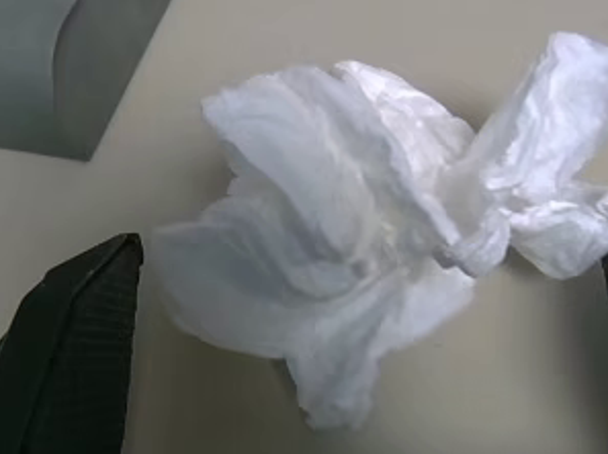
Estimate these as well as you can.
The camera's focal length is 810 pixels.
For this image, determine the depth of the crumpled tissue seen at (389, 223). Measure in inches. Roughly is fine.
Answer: 5 inches
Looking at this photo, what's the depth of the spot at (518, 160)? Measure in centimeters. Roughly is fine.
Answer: 11 centimeters
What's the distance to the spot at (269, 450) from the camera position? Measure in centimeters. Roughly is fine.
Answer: 12 centimeters
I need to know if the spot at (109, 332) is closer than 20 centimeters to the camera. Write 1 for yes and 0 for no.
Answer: 1
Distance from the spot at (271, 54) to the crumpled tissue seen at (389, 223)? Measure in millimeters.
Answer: 66 millimeters
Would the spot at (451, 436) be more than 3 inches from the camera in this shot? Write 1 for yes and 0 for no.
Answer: 1
